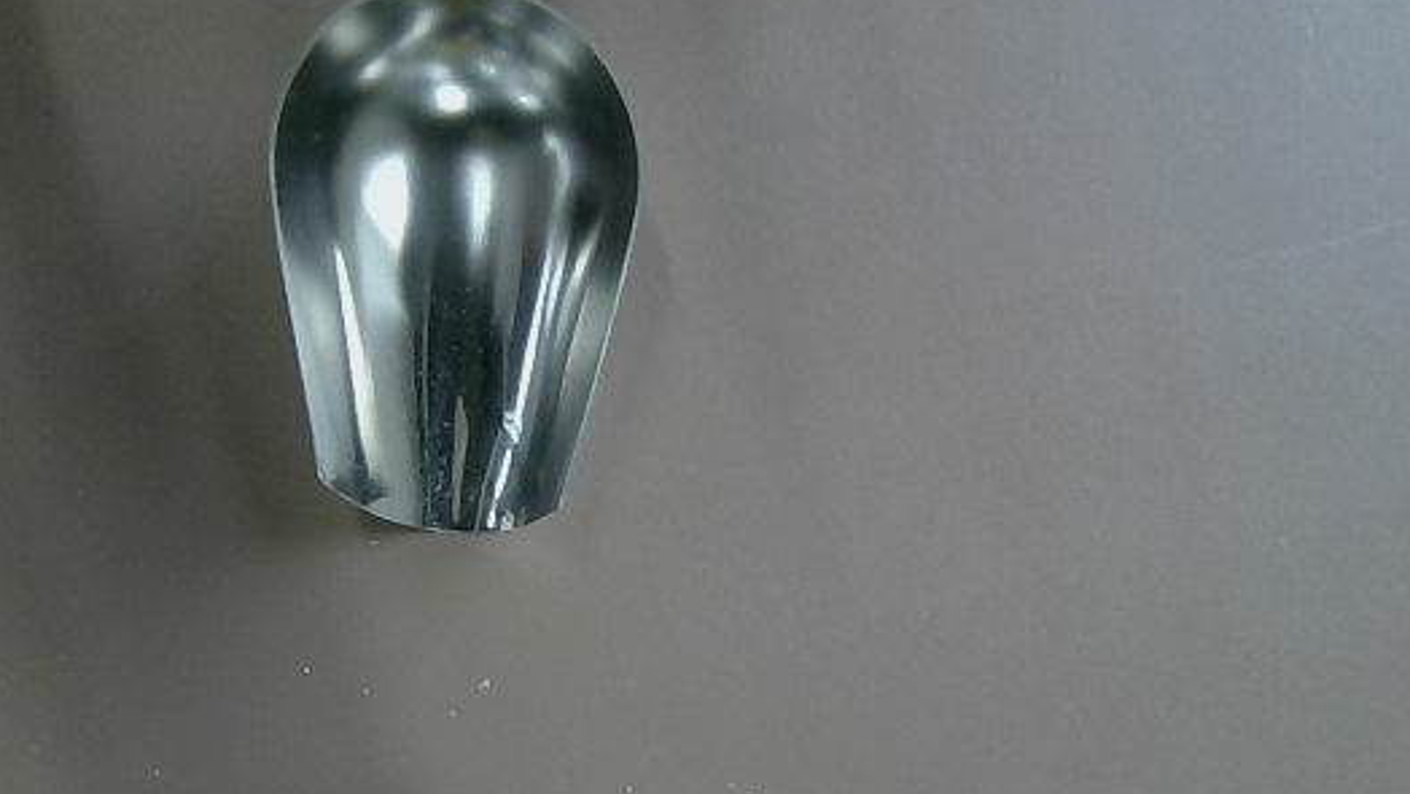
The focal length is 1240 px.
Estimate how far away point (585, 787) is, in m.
0.381
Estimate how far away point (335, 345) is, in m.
0.338
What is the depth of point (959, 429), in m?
0.377
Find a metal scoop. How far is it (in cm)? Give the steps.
Pixel: (456, 157)
Opposite edges: (278, 226), (631, 226)
Size in the image = 631 - 278 = 353 px
Real size ≈ 9.3 cm
Depth = focal length · real size / size in the image = 1240 · 9.3 / 353 = 32.7 cm
